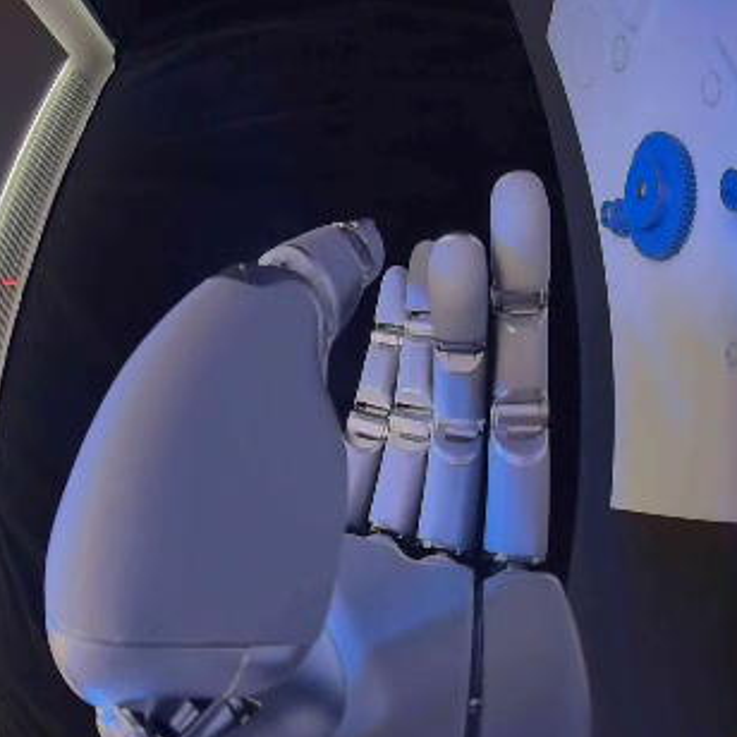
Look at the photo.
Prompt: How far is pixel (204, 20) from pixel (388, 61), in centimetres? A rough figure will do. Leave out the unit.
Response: 95

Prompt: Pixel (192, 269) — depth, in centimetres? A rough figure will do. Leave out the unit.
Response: 81

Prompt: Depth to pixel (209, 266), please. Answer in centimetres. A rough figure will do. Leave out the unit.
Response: 79

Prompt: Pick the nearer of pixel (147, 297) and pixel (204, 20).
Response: pixel (147, 297)

